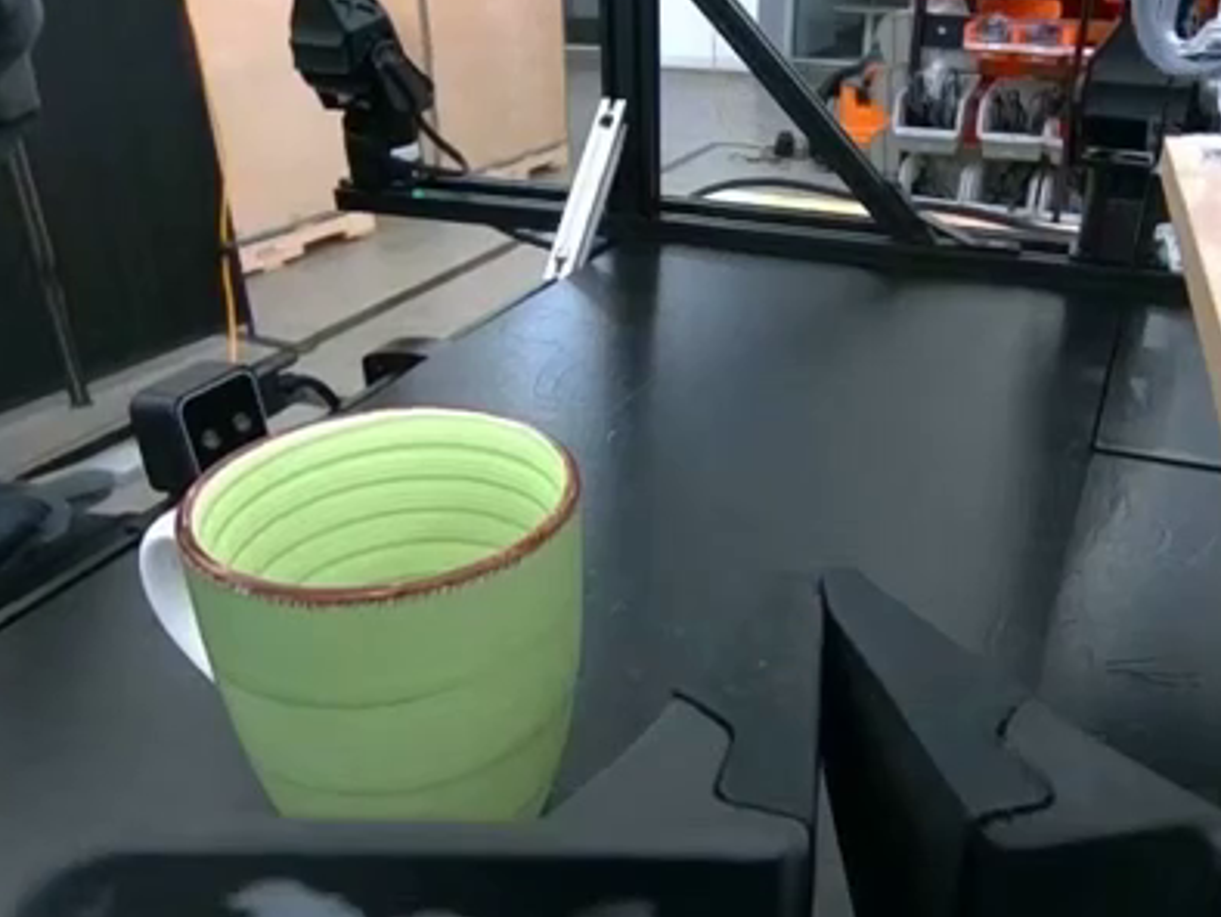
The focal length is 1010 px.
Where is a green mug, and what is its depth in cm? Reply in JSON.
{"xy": [382, 614], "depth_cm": 21.0}
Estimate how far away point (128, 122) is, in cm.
235.9
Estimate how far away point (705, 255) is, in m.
0.84
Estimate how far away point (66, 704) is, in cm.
34.9
